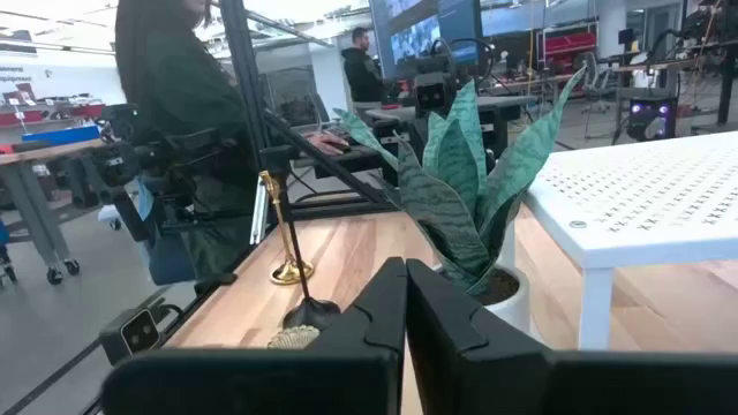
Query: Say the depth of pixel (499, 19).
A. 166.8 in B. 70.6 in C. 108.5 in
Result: A
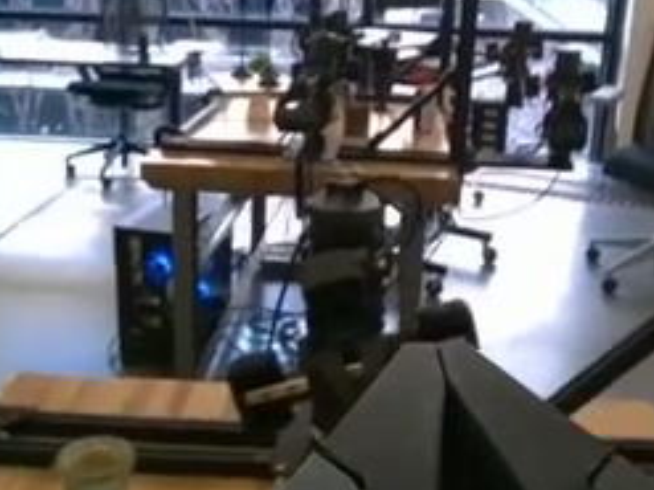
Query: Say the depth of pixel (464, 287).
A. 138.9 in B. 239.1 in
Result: A
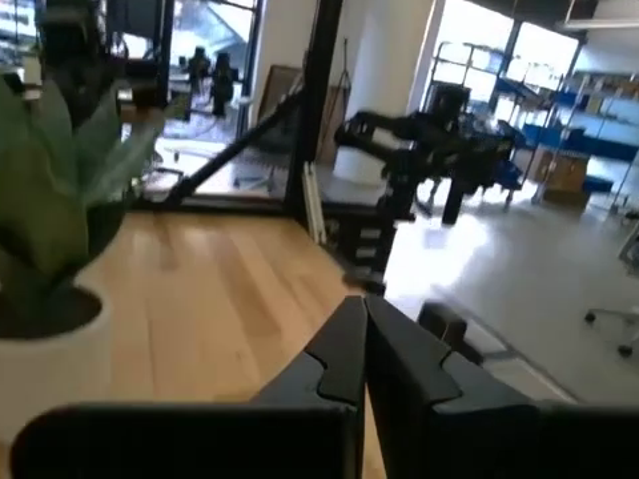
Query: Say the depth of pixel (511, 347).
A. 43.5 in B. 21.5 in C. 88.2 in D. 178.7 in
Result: C
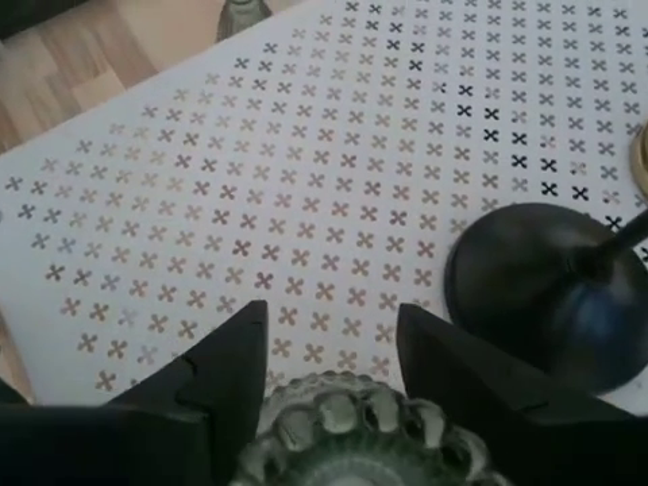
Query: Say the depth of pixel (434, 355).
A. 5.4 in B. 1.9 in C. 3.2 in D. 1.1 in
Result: C
